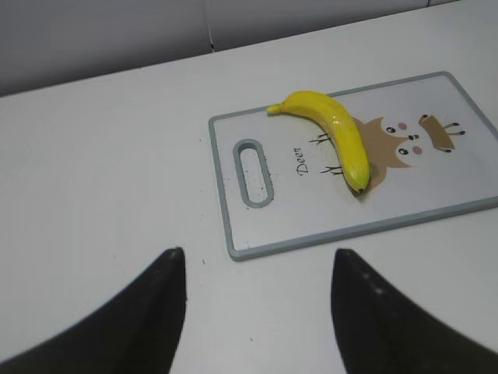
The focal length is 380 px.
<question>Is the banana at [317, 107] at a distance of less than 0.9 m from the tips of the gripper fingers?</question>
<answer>yes</answer>
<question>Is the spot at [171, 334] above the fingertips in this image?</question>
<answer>no</answer>
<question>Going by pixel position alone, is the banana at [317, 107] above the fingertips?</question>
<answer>yes</answer>
